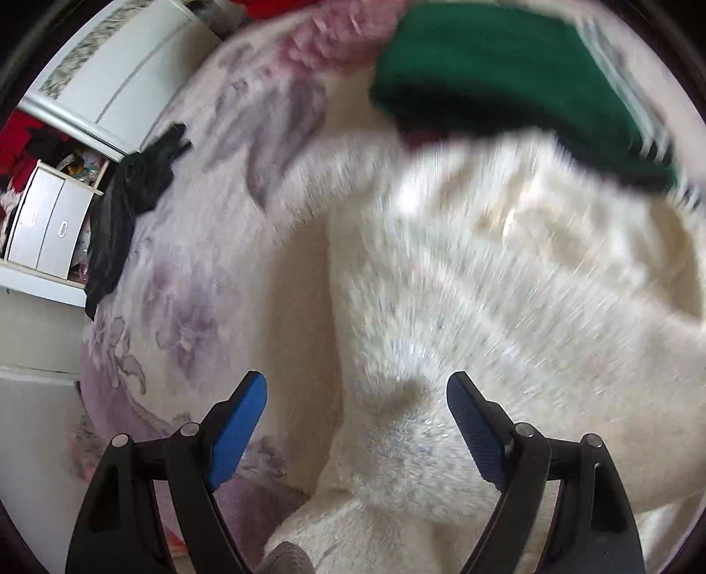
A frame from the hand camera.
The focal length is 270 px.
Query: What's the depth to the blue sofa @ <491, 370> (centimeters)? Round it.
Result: Not in this picture.
Query: Find the depth of the spot at pixel <163, 348>. (in centimeters) Round it.
Result: 29
Query: Does the spot at pixel <171, 238> lie farther from the camera than the cream sweater @ <485, 309>?
Result: Yes.
Query: How far away does the spot at pixel <321, 451> sit from the point where this was shot (centimeters)? Round it.
Result: 19
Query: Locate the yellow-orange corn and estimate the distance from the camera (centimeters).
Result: Not in frame.
